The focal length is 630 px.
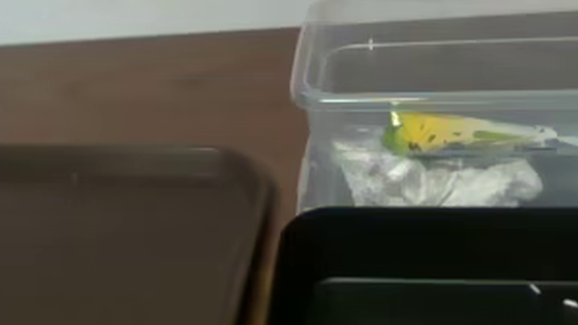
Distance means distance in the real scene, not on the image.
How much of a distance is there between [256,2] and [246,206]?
0.28 metres

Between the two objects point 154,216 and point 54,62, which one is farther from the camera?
point 54,62

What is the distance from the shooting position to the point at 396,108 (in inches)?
12.11

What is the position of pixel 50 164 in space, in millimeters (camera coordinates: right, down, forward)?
(-167, 1, 433)

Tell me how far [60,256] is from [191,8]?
1.053ft

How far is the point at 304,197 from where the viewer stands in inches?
14.90

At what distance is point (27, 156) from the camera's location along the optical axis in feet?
1.43

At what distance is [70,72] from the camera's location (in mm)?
566

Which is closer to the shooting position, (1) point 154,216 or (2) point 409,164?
(2) point 409,164

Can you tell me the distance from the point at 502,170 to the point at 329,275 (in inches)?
4.24

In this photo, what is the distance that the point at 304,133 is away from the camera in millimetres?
451

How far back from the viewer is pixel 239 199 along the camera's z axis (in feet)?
1.28

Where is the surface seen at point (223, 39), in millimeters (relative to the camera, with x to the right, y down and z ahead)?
(-64, -120, 599)

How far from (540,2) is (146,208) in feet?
0.89

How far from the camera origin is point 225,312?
0.32m

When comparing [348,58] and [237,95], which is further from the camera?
[237,95]

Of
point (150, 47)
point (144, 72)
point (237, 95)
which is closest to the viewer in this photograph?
point (237, 95)

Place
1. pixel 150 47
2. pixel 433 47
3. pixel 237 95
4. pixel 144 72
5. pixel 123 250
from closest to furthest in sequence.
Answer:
pixel 123 250
pixel 433 47
pixel 237 95
pixel 144 72
pixel 150 47

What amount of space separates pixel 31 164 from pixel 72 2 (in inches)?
9.40

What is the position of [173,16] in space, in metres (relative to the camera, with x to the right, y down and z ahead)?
(-0.116, -0.146, 0.611)

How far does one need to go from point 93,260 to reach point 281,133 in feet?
0.54

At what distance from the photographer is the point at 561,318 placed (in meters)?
0.30

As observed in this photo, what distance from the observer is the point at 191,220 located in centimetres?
37.8
